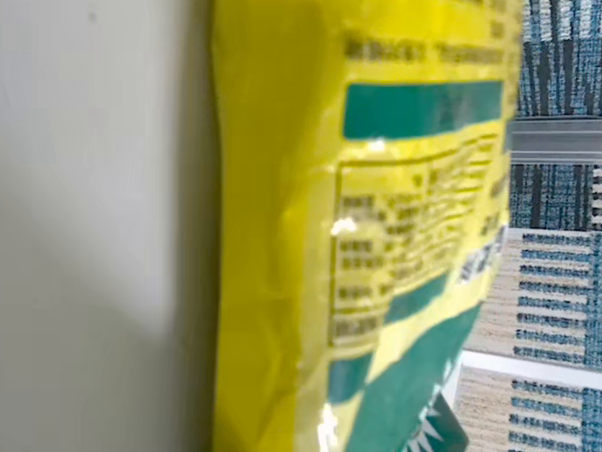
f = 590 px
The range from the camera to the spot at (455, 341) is 11.5 cm.
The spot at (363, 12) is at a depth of 7.1 cm.
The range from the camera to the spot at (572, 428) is 55.6 cm.
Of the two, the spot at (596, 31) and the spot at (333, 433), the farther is the spot at (596, 31).
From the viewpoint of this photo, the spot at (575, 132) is 59.2 cm away.
